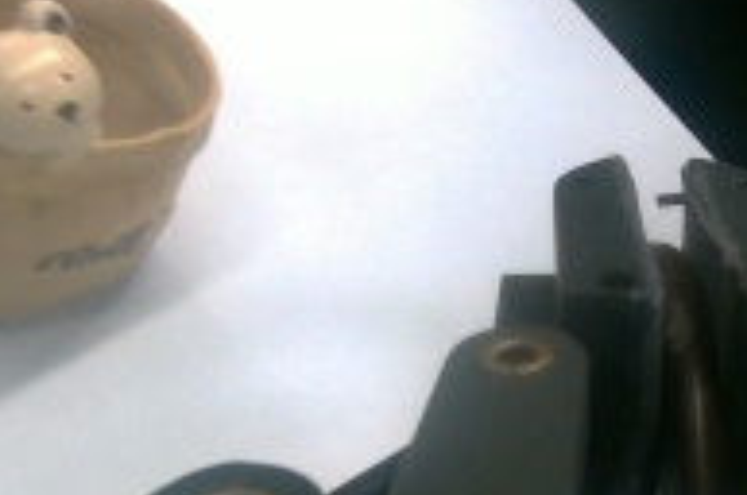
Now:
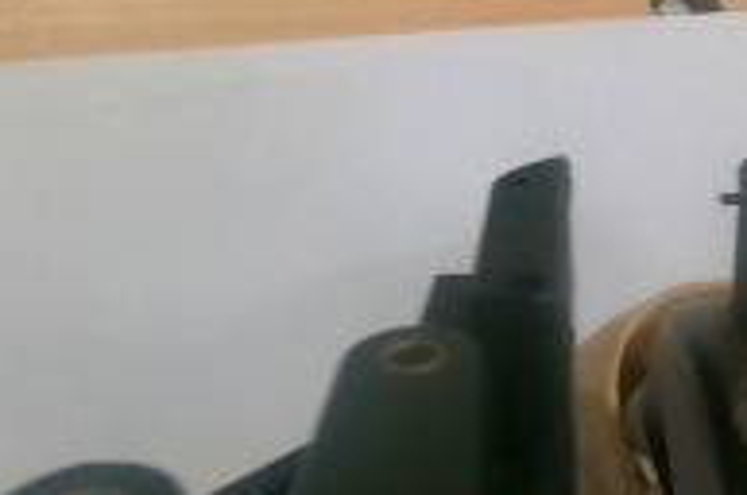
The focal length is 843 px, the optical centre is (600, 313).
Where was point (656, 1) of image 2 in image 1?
out of view
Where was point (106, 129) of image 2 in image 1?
out of view
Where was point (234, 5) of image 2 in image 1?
out of view
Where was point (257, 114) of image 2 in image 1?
out of view
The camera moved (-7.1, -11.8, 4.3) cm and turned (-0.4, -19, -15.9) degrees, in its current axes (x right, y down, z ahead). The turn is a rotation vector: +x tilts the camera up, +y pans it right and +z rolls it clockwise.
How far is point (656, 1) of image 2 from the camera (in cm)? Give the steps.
Same point in image 1: out of view, so can't triangulate
Depth ≈ 40.1 cm
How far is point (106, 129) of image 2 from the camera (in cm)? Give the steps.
Same point in image 1: out of view, so can't triangulate
Depth ≈ 22.7 cm
